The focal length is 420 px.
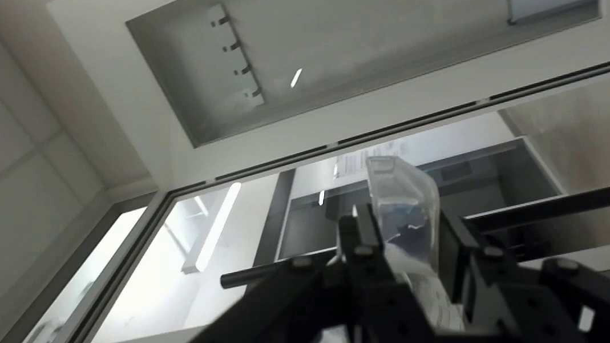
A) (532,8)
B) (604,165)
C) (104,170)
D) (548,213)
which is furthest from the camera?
(604,165)

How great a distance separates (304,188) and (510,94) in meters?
2.203

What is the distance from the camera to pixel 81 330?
4.231 feet

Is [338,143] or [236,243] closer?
[338,143]

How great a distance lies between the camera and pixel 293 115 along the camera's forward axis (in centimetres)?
166.6

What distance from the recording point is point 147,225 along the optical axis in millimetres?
1643

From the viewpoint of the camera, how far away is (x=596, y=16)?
1.413 metres

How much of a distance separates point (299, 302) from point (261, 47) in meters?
1.545

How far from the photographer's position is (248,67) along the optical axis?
1601mm

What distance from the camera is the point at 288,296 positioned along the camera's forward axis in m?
0.104

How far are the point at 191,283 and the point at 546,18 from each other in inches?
74.34

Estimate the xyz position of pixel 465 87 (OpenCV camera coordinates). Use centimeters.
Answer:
(58.6, -30.8, 151.0)

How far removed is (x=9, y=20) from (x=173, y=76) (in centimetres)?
51.7

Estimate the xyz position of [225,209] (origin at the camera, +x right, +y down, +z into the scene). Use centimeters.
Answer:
(-47.5, 22.9, 251.6)

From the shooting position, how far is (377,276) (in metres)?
0.112

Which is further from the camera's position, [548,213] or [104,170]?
[104,170]

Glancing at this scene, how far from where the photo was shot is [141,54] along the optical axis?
149.9cm

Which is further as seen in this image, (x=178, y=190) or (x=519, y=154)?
(x=519, y=154)

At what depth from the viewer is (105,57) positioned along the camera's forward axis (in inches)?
58.98

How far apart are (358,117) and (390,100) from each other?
0.450 feet

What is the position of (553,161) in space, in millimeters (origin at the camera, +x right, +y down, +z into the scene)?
(1793, -74, 2945)

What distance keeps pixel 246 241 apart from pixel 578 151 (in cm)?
208.2

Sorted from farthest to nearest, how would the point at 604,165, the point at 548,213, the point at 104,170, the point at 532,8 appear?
the point at 604,165 > the point at 104,170 > the point at 532,8 > the point at 548,213
